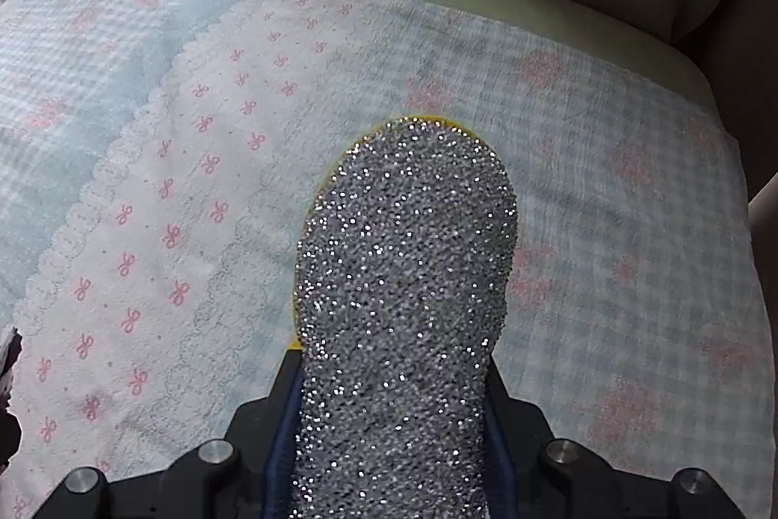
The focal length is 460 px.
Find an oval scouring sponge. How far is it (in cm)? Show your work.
Pixel: (405, 336)
Endpoints: (302, 355), (486, 377)
Size in pixels = √((486 − 302)² + (377 − 355)²) = 185 px
Real size ≈ 4.1 cm
Distance = focal length × real size / size in pixels = 460 × 4.1 / 185 = 10.2 cm
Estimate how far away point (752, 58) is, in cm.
39.6
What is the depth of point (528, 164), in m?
0.32
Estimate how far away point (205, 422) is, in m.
0.23
